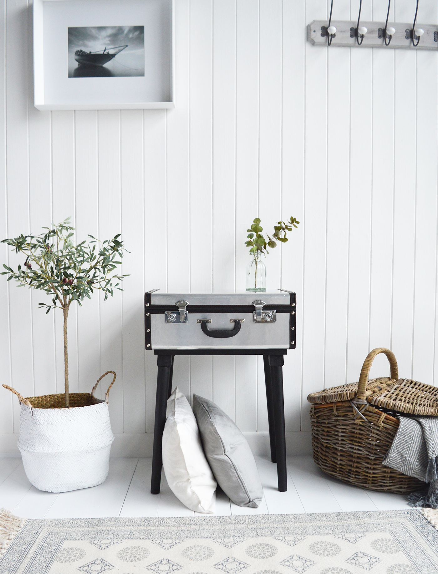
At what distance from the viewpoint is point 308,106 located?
197 centimetres

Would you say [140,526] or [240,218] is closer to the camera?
[140,526]

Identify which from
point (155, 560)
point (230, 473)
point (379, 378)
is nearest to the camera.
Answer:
point (155, 560)

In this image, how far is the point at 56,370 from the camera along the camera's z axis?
1987mm

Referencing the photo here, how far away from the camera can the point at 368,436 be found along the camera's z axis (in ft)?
5.26

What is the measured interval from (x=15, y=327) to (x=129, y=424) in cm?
69

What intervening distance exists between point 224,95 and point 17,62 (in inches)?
37.3

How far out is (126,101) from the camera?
1.92 metres

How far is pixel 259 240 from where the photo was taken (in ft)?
5.83

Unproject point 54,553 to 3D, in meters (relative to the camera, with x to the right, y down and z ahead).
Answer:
(-0.49, 0.79, 1.26)

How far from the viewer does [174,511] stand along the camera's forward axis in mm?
1492

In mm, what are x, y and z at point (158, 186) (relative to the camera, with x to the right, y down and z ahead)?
(-278, -462, 1962)

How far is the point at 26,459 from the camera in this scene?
1.65 metres

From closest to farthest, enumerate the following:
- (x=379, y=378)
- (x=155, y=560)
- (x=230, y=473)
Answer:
(x=155, y=560), (x=230, y=473), (x=379, y=378)

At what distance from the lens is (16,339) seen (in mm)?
1974

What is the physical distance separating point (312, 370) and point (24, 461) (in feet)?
4.20

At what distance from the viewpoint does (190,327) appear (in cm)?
157

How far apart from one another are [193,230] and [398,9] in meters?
1.39

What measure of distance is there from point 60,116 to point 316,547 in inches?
77.8

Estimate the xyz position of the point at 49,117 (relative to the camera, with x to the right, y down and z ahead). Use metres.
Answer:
(-0.77, -0.77, 1.95)

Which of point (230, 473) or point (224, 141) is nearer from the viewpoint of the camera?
point (230, 473)

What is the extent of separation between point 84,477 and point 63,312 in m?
0.71

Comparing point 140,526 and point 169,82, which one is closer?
point 140,526
